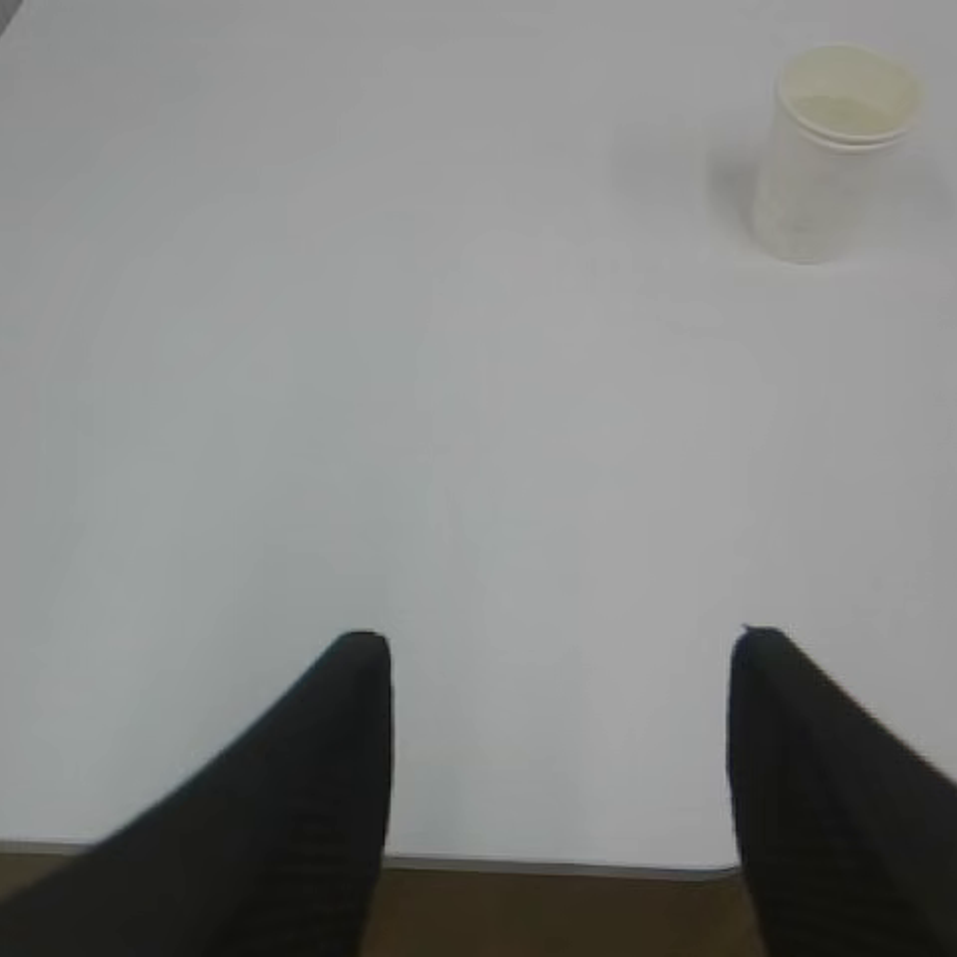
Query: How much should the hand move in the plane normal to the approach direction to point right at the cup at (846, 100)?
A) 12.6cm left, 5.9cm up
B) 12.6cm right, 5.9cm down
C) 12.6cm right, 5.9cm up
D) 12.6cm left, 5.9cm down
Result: C
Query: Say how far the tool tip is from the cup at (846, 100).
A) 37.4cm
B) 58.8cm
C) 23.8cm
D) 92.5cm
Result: A
